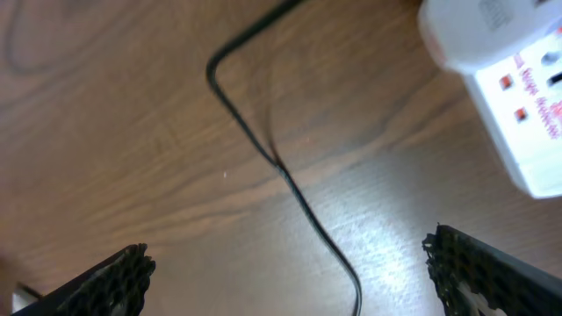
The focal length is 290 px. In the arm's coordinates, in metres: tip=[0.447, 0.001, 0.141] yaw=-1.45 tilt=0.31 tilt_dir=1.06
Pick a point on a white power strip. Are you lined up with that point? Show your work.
White power strip: at (510, 67)
Spot straight below the gripper: (325, 156)
Offset right in the picture ~ 0.108 m
Offset up in the picture ~ 0.067 m
Picture right, in the arm's axes = (cos(yaw), sin(yaw)) = (cos(-1.45), sin(-1.45)) = (0.121, -0.993)
Picture up, in the arm's axes = (-sin(yaw), cos(yaw)) = (0.993, 0.121)
Move = offset right * picture right + offset up * picture up = 0.108 * (0.121, -0.993) + 0.067 * (0.993, 0.121) = (0.080, -0.099) m
Target = tip + move = (0.447, 0.001) + (0.080, -0.099) = (0.527, -0.098) m
Length of the move = sqrt(0.080**2 + (-0.099)**2) = 0.127 m
Lined up (within 0.02 m)? 0.127 >= 0.02, so no
